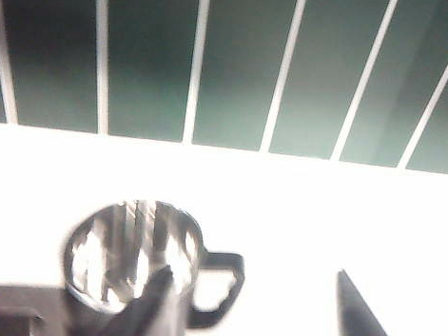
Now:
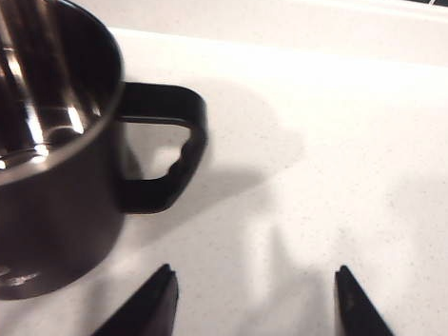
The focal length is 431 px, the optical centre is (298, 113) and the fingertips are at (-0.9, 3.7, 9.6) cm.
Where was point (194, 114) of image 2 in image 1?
[237, 265]
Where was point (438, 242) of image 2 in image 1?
out of view
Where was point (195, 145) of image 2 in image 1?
[238, 283]
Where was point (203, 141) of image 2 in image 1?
[242, 280]
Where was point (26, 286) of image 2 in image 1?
out of view
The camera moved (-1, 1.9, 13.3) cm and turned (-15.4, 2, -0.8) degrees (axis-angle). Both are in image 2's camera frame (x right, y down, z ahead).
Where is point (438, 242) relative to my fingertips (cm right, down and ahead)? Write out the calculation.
Match in image 1: out of view, so can't triangulate
Estimated depth ≈ 27.2 cm
Right of the camera = (x − centre x) × depth / focal length = (438 − 298) × 27.2 / 431 = 8.8 cm
Down from the camera = (y − centre y) × depth / focal length = (242 − 113) × 27.2 / 431 = 8.1 cm
From the fingertips = (right, down, depth) − fingertips = (8.8, 8.1, 27.2) − (-0.9, 3.7, 9.6) = (9.7, 4.4, 17.6) cm
Between the fingers? no
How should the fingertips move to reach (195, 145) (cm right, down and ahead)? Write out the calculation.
Match in image 1: (238, 283)
Lens distortion: small
Corrected for the turn = (238, 283) rotated by (15.4, -2, 0.8) degrees = (225, 159)
Shift in x = 225 − 195 = 30 px
Pixels from centre = 225 − 298 = -73 px
Depth = (focal length × move right − pixels from centre × move ahead) / shift = (431 × (-1) − (-73) × 13.3) / 30 = (-431 − (-970.9)) / 30 = 539.9 / 30 = 18.0 cm
Right of the camera = (x − centre x) × depth / focal length = (195 − 298) × 18.0 / 431 = -4.3 cm
Down from the camera = (y − centre y) × depth / focal length = (145 − 113) × 18.0 / 431 = 1.3 cm
From the fingertips = (right, down, depth) − fingertips = (-4.3, 1.3, 18.0) − (-0.9, 3.7, 9.6) = (-3.4, -2.4, 8.4) cm
Between the fingers? no
